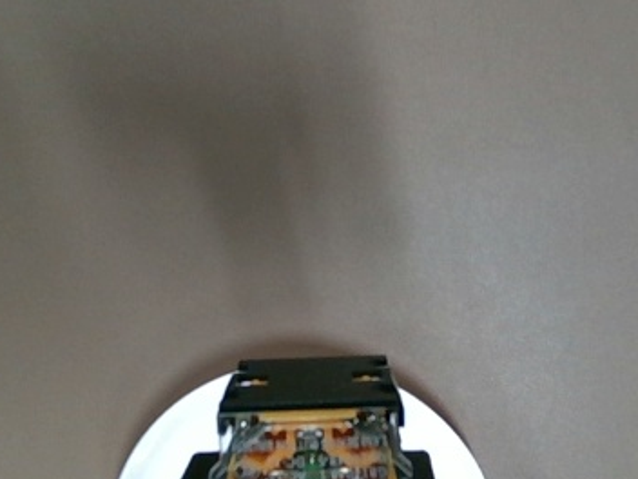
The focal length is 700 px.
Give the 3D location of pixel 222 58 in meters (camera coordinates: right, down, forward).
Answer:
(-0.044, -0.083, 0.323)

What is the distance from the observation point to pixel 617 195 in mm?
316

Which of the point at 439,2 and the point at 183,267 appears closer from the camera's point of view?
the point at 439,2

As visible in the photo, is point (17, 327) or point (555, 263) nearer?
point (555, 263)

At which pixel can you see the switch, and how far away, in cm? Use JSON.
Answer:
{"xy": [314, 474], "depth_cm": 12.6}

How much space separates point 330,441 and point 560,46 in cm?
24.5

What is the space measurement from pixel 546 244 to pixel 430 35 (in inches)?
4.32

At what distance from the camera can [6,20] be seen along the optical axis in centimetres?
32.9

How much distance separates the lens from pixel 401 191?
0.324 meters

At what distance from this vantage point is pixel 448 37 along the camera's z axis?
12.36 inches

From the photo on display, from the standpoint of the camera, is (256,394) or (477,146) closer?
(256,394)

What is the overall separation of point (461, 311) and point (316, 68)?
0.131 meters

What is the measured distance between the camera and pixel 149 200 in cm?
33.3

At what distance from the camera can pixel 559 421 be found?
0.330m

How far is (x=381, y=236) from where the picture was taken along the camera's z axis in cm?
32.7

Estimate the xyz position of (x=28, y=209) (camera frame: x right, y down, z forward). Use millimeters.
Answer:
(-137, -14, 338)

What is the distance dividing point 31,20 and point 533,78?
0.232 metres

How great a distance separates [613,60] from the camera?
1.015 feet
